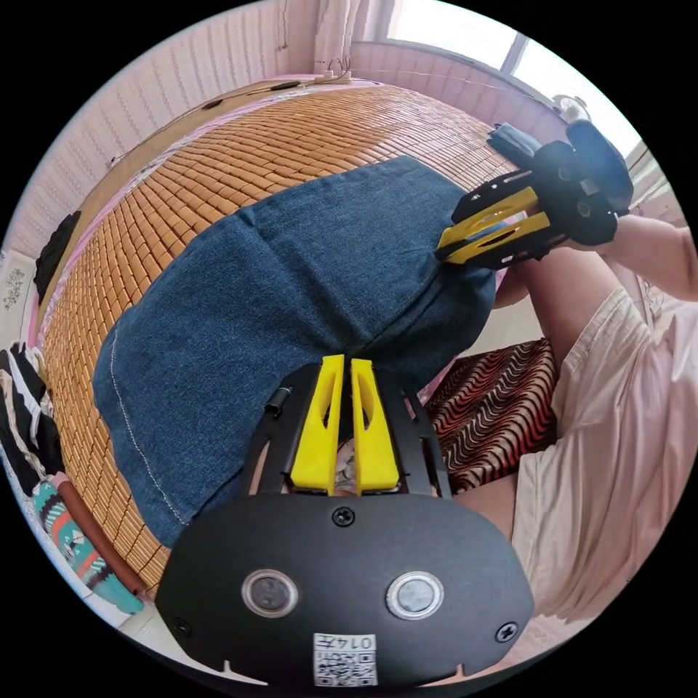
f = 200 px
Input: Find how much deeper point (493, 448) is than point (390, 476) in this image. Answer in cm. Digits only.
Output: 18.2
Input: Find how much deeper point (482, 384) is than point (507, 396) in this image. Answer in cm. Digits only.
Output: 9.8
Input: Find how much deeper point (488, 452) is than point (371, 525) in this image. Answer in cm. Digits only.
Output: 20.1
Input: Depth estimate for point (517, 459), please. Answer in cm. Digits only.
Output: 21.6
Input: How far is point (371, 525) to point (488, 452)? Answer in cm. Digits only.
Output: 29.7
